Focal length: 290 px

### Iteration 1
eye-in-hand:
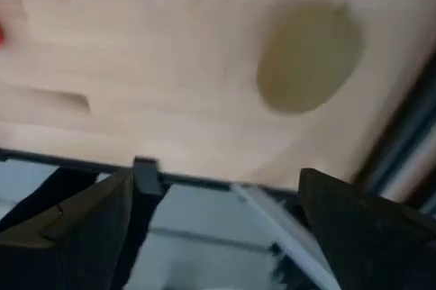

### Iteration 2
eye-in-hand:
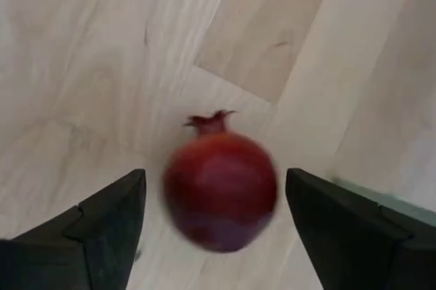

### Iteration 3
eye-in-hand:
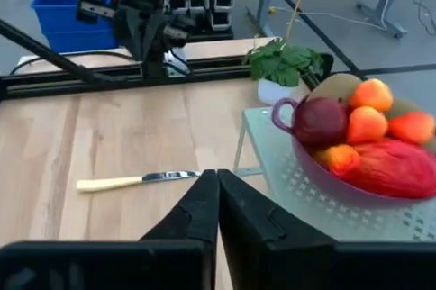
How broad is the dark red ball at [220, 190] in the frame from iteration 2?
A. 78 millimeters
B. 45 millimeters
B
